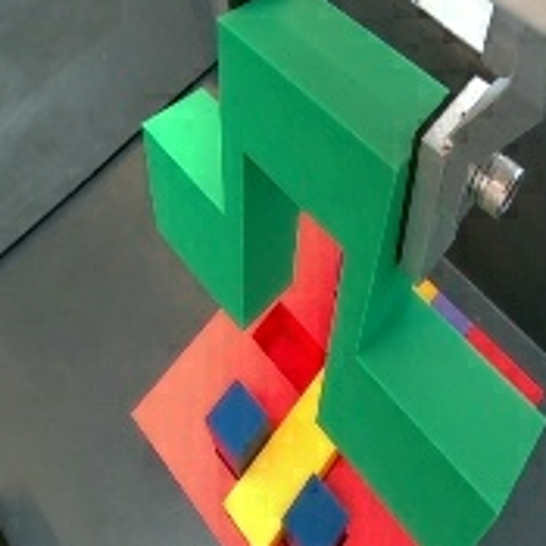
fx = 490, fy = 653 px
### Compared with pixel [129, 341], is pixel [410, 257] closer to the camera? Answer yes or no.
yes

### Compared with pixel [404, 117], is pixel [366, 10] closer to the camera? Answer yes or no.
no

### depth from camera for pixel [17, 48]
0.498 meters

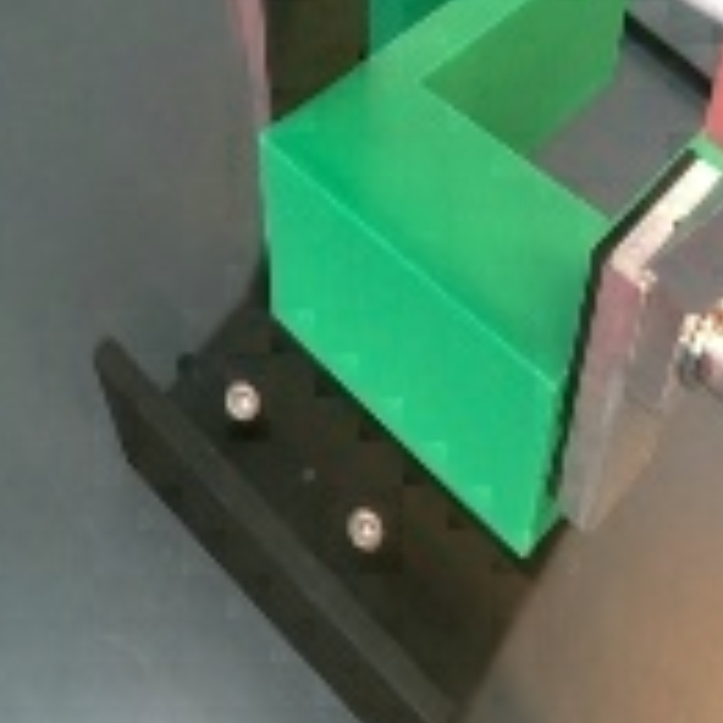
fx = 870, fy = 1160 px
### Compared with pixel [405, 460], is pixel [488, 427] closer to the camera? Answer yes or no.
yes

### Compared with pixel [146, 96], is pixel [63, 521] closer to the camera? Answer yes or no.
yes

### depth from camera for pixel [306, 698]
0.251 meters

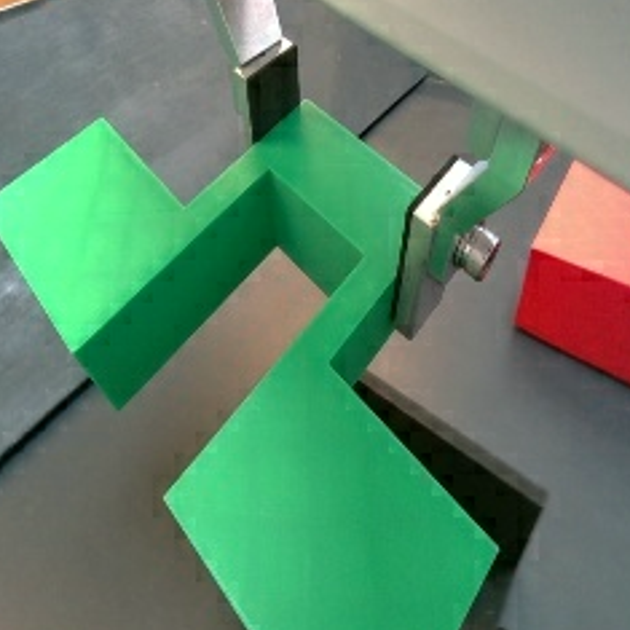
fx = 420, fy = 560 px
### Compared with pixel [478, 620], is pixel [180, 44] closer to the camera? Answer yes or no.
no

### Compared with pixel [261, 315], is pixel [9, 218] closer to the camera? Answer yes or no.
yes

### depth from camera for pixel [449, 572]
0.096 meters

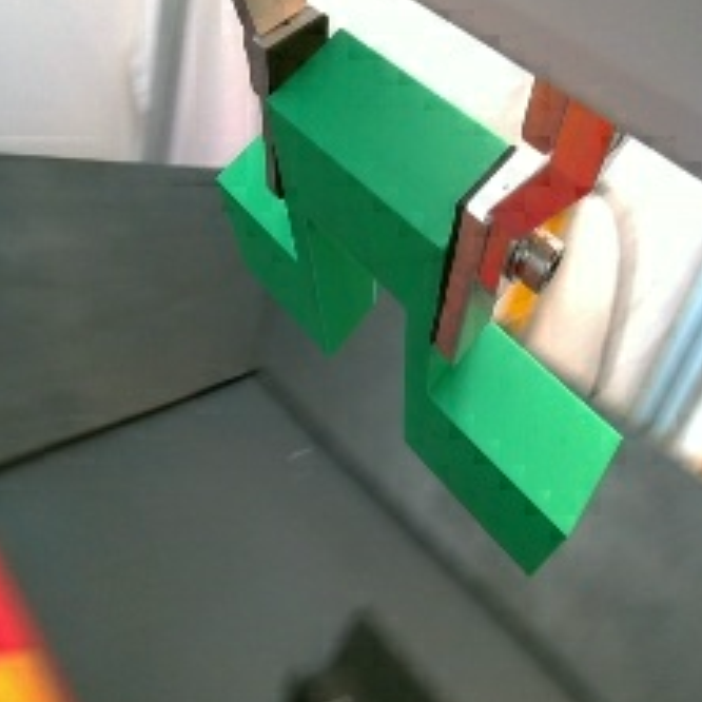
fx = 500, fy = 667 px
### Compared with pixel [131, 652], is pixel [406, 450] closer to the camera? Answer yes or no.
no

### Compared with pixel [270, 608], is pixel [333, 488] closer to the camera? Answer yes or no.
no

### depth from camera for pixel [74, 105]
0.896 meters

